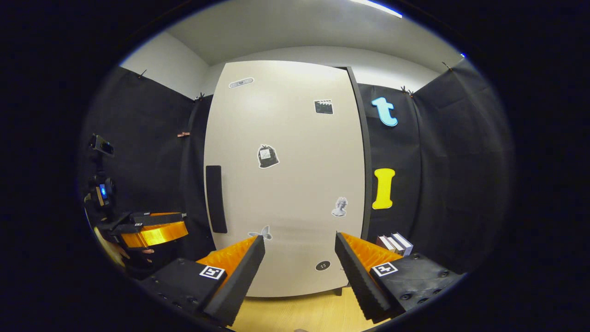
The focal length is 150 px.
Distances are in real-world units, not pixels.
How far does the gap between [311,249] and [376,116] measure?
1.040m

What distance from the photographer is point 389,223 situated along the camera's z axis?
861 mm

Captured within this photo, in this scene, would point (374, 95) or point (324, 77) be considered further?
point (374, 95)

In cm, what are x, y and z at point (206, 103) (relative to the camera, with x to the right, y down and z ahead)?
(-80.2, -67.4, 103.1)

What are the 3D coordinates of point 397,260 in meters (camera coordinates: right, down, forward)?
(0.066, 0.068, 0.062)

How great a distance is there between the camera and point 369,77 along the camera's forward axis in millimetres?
956

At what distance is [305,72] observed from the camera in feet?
1.147

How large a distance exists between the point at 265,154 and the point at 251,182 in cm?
7.9

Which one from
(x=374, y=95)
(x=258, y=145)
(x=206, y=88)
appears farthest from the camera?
(x=206, y=88)

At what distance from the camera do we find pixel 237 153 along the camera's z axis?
0.324 metres

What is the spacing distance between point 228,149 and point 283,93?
0.215 meters

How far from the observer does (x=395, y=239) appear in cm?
48.6

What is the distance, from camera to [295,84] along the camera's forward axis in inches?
13.57

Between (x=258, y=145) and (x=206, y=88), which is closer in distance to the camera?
(x=258, y=145)

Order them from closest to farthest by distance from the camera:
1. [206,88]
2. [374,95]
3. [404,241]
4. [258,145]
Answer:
1. [258,145]
2. [404,241]
3. [374,95]
4. [206,88]

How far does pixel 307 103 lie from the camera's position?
344mm

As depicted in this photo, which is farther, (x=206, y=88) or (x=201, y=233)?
(x=206, y=88)

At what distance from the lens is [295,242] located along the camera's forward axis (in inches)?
12.95

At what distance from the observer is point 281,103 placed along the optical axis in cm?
33.8

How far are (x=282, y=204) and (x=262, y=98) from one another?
0.993 ft

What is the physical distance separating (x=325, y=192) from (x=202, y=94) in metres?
1.567

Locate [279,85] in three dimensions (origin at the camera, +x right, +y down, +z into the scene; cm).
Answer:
(-4.6, -25.9, 34.1)

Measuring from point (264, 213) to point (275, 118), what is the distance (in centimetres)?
25.7
